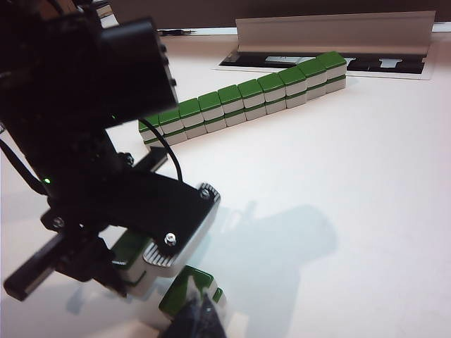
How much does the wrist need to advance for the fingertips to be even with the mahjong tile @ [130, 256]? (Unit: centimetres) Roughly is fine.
12 centimetres from the fingertips.
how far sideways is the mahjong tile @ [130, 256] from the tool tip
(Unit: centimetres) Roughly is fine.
Roughly 8 centimetres to the left.
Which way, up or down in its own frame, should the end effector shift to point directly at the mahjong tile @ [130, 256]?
It's down in the gripper's frame.
